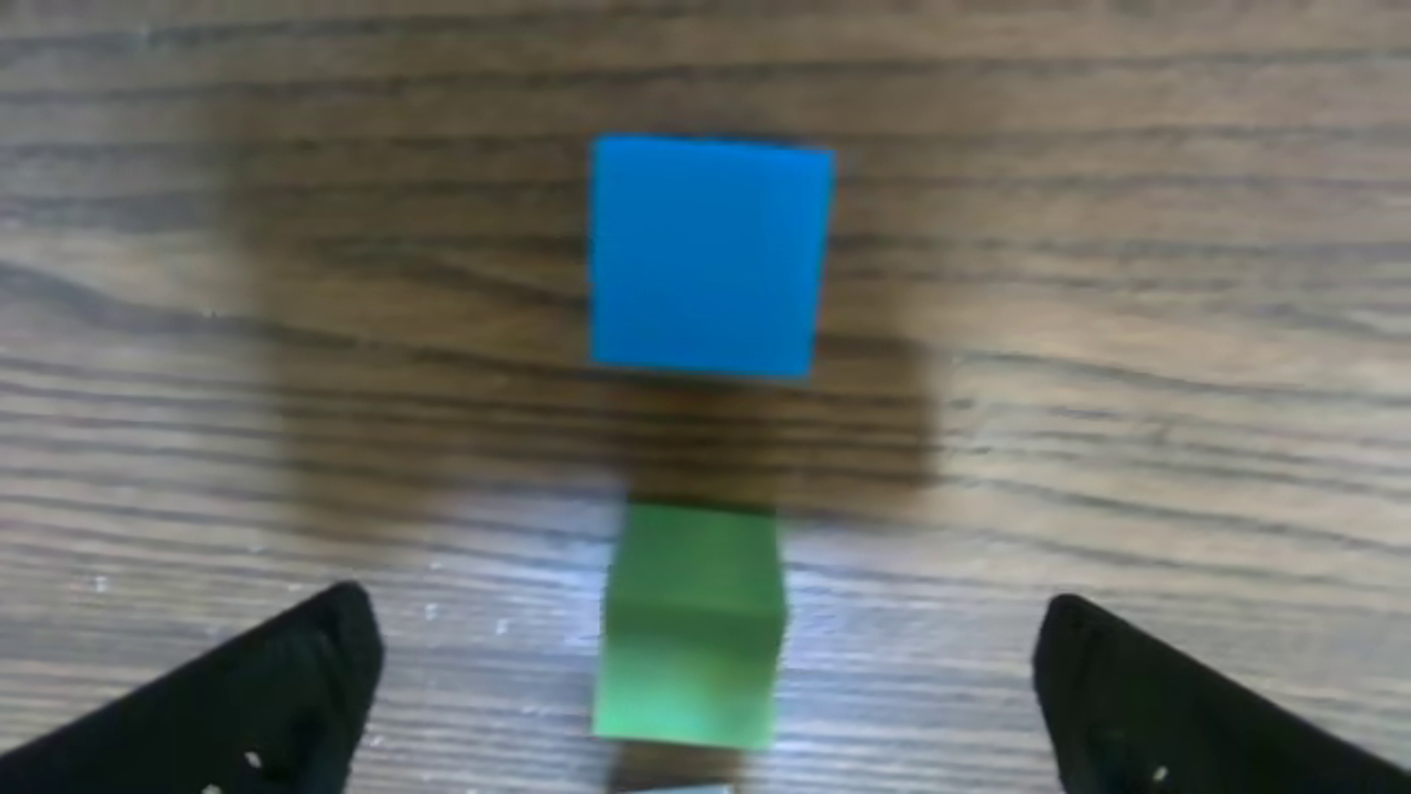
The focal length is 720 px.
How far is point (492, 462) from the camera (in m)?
0.120
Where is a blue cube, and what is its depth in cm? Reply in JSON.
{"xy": [708, 206], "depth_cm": 7.9}
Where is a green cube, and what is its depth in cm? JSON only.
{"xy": [693, 605], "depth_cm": 9.8}
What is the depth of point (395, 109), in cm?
10.1
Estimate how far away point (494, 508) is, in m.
0.123
